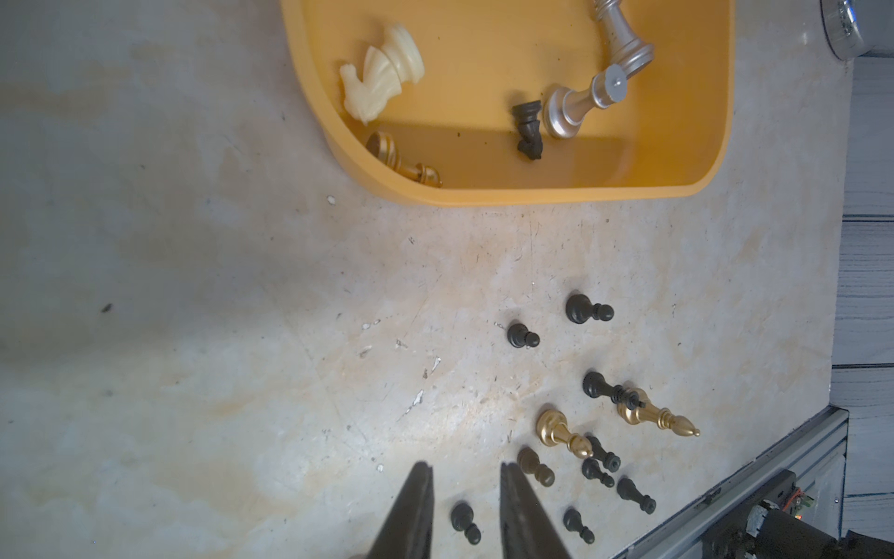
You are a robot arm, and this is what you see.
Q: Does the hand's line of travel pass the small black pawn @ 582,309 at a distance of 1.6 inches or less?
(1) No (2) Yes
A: 1
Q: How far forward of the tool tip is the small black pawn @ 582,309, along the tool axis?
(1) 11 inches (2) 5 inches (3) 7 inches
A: 2
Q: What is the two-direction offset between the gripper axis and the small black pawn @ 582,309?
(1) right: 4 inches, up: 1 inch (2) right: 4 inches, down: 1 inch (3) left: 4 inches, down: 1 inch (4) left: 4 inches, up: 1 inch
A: 2
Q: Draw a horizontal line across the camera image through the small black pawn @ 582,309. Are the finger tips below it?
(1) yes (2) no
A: 1
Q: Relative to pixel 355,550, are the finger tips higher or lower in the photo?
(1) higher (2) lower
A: 1
